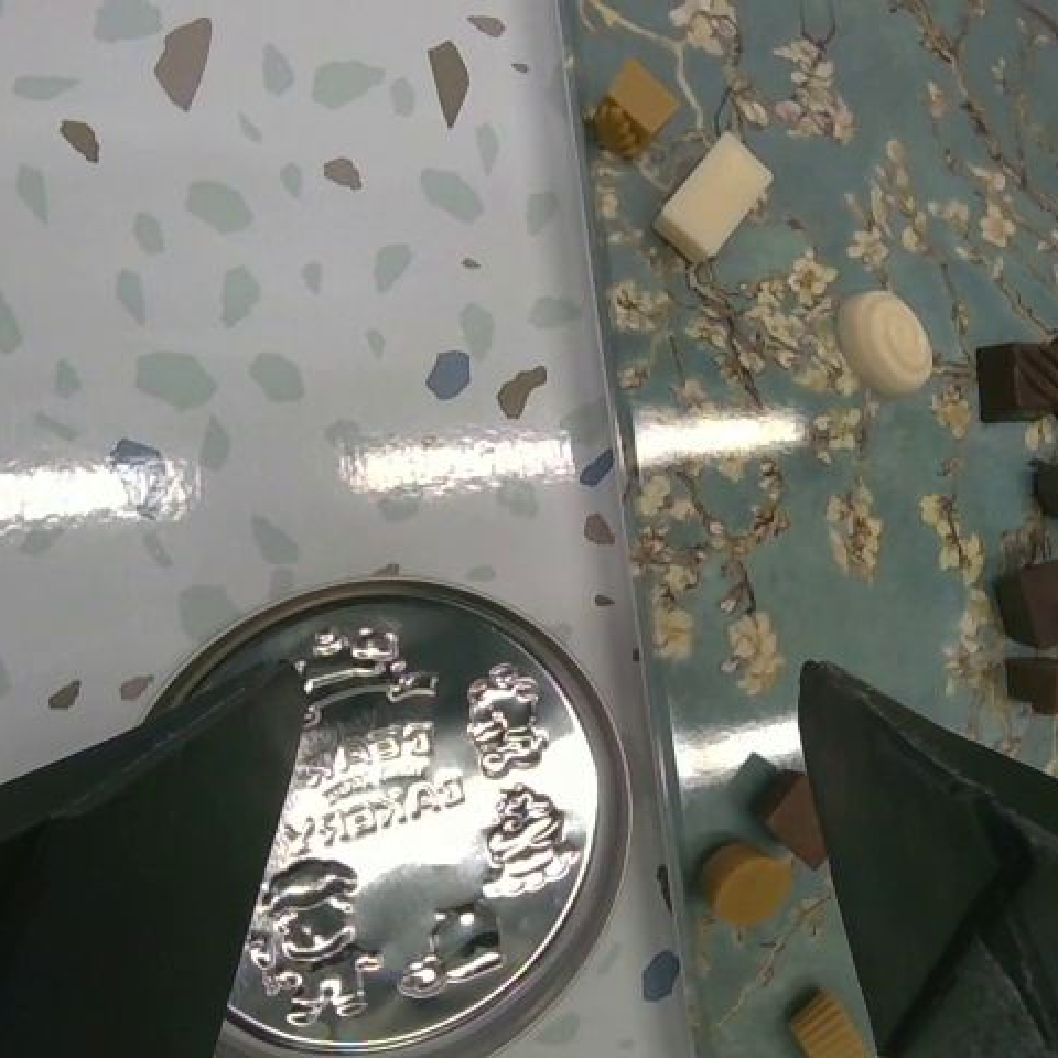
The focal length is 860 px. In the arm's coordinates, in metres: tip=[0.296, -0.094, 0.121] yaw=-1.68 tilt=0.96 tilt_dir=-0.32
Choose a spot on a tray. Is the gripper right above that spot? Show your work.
Tray: at (984, 159)
Where the gripper would land: (456, 651)
Gap right in the picture ≈ 0.190 m
Gap up in the picture ≈ 0.177 m
Picture right, in the arm's axes = (cos(yaw), sin(yaw)) = (cos(-1.68), sin(-1.68)) = (-0.109, -0.994)
Picture up, in the arm's axes = (-sin(yaw), cos(yaw)) = (0.994, -0.109)
Move = gap right · picture right + gap up · picture up = 0.190 · (-0.109, -0.994) + 0.177 · (0.994, -0.109) = (0.155, -0.208) m
Target = tip + move = (0.296, -0.094) + (0.155, -0.208) = (0.451, -0.302) m
Length of the move = √(0.155² + (-0.208)²) = 0.259 m
Lined up (within 0.02 m)? 0.259 ≥ 0.02, so no
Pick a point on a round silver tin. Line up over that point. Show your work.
Round silver tin: at (439, 887)
Where the gripper would land: (456, 651)
Gap right in the picture ≈ -0.004 m
Gap up in the picture ≈ -0.068 m
Picture right, in the arm's axes = (cos(yaw), sin(yaw)) = (cos(-1.68), sin(-1.68)) = (-0.109, -0.994)
Picture up, in the arm's axes = (-sin(yaw), cos(yaw)) = (0.994, -0.109)
Move = gap right · picture right + gap up · picture up = -0.004 · (-0.109, -0.994) + (-0.068) · (0.994, -0.109) = (-0.067, 0.011) m
Target = tip + move = (0.296, -0.094) + (-0.067, 0.011) = (0.229, -0.083) m
Length of the move = √((-0.067)² + 0.011²) = 0.068 m
Lined up already (within 0.02 m)? 0.068 ≥ 0.02, so no
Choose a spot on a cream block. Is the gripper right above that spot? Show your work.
Cream block: at (715, 199)
Where the gripper would land: (456, 651)
Gap right in the picture ≈ 0.074 m
Gap up in the picture ≈ 0.136 m
Picture right, in the arm's axes = (cos(yaw), sin(yaw)) = (cos(-1.68), sin(-1.68)) = (-0.109, -0.994)
Picture up, in the arm's axes = (-sin(yaw), cos(yaw)) = (0.994, -0.109)
Move = gap right · picture right + gap up · picture up = 0.074 · (-0.109, -0.994) + 0.136 · (0.994, -0.109) = (0.127, -0.088) m
Target = tip + move = (0.296, -0.094) + (0.127, -0.088) = (0.423, -0.182) m
Length of the move = √(0.127² + (-0.088)²) = 0.155 m
Lined up (within 0.02 m)? 0.155 ≥ 0.02, so no
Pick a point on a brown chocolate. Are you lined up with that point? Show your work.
Brown chocolate: at (1043, 600)
Where the gripper would land: (456, 651)
Gap right in the picture ≈ 0.196 m
Gap up in the picture ≈ 0.014 m
Picture right, in the arm's axes = (cos(yaw), sin(yaw)) = (cos(-1.68), sin(-1.68)) = (-0.109, -0.994)
Picture up, in the arm's axes = (-sin(yaw), cos(yaw)) = (0.994, -0.109)
Move = gap right · picture right + gap up · picture up = 0.196 · (-0.109, -0.994) + 0.014 · (0.994, -0.109) = (-0.007, -0.196) m
Target = tip + move = (0.296, -0.094) + (-0.007, -0.196) = (0.289, -0.290) m
Length of the move = √((-0.007)² + (-0.196)²) = 0.196 m
Lined up (within 0.02 m)? 0.196 ≥ 0.02, so no
